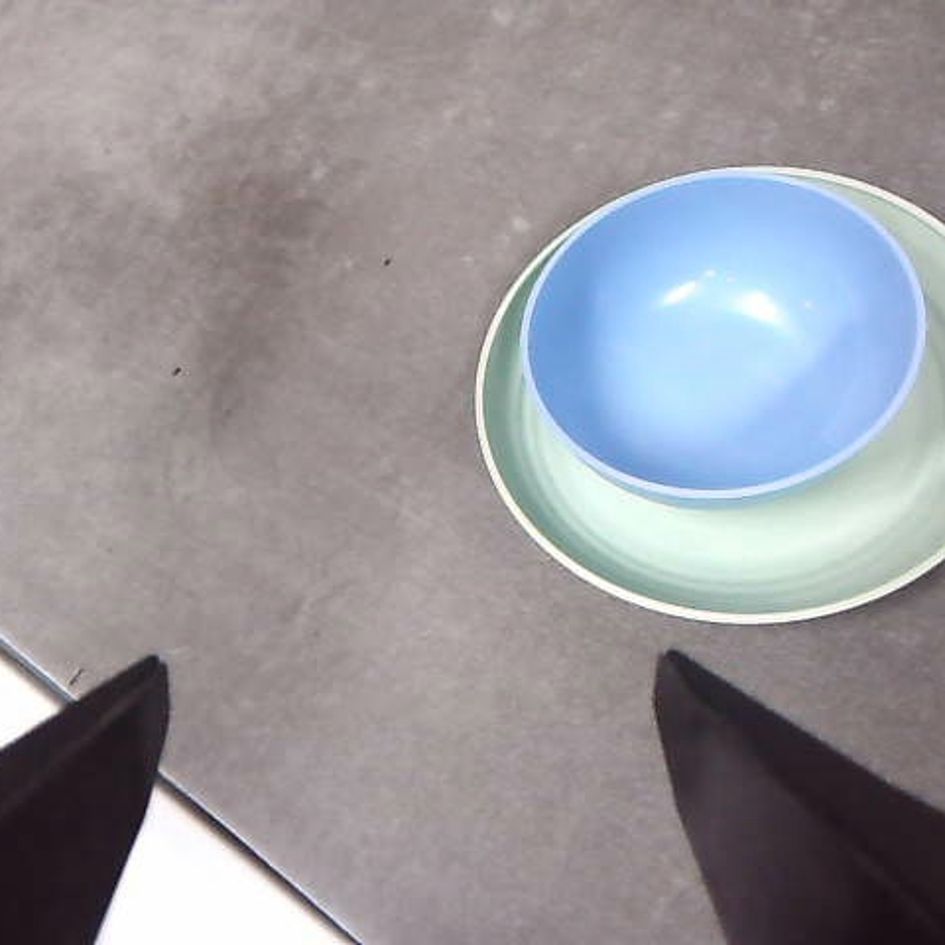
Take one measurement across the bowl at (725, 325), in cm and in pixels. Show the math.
Physical size ≈ 13.3 cm
Edges: (550, 421), (898, 246)
Size in the image = √((898 - 550)² + (421 - 246)²) = 390 px
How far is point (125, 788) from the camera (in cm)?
10.6
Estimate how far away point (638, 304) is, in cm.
38.3
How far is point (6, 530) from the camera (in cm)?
44.3
